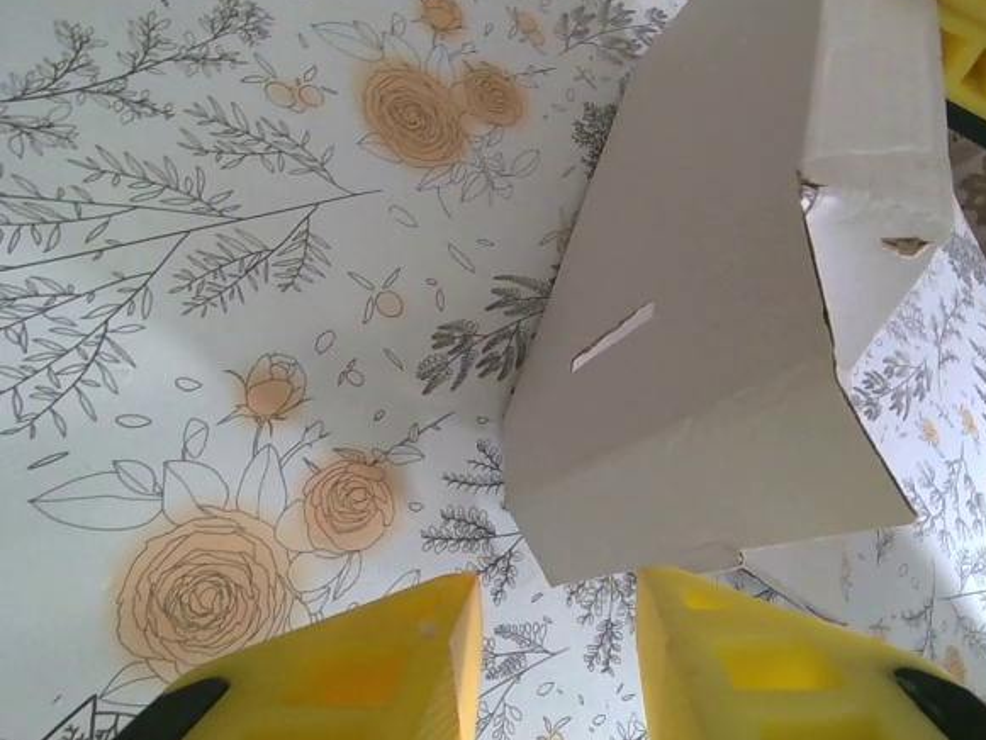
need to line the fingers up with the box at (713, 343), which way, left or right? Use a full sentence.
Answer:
Aligning the TCP with the box at (713, 343) requires a shift to the right.
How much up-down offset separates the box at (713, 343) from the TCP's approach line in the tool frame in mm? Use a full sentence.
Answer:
In the gripper's frame, the box at (713, 343)'s up/down displacement from the approach line is 19 millimeters up.
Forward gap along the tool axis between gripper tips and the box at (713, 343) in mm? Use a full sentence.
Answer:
The along-axis distance from the fingertips to the box at (713, 343) works out to 48 millimeters.
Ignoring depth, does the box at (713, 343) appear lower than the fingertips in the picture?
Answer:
No.
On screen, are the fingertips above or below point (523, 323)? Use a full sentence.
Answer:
In the image, the fingertips are below point (523, 323).
